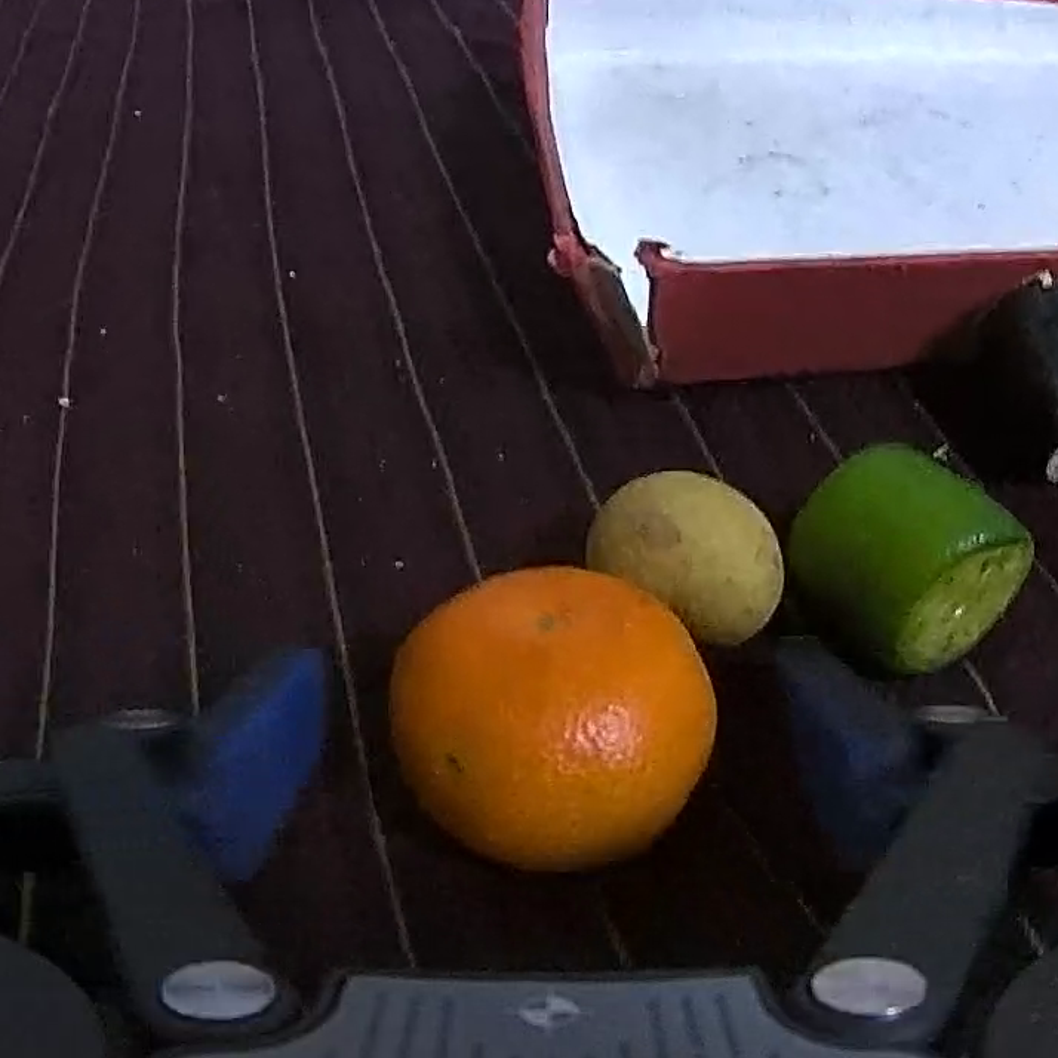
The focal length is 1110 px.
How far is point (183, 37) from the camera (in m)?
0.397
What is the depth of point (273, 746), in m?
0.116
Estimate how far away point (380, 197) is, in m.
0.291
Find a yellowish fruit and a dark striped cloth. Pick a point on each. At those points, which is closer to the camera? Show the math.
Yellowish fruit: at (685, 538), depth ≈ 16.1 cm
Dark striped cloth: at (92, 317), depth ≈ 24.5 cm
Depths: 16.1 < 24.5
Answer: yellowish fruit
